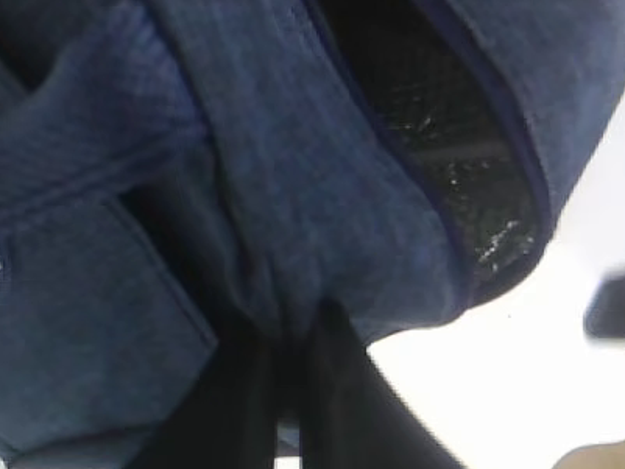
### Estimate depth: the spot at pixel 141,14.
90 mm

### What's the camera depth reading for the spot at pixel 284,134?
99 mm

### Say the depth of the spot at pixel 164,446.
80 mm

### What is the direct line distance between the spot at pixel 284,134 and the spot at pixel 315,208?
12 mm

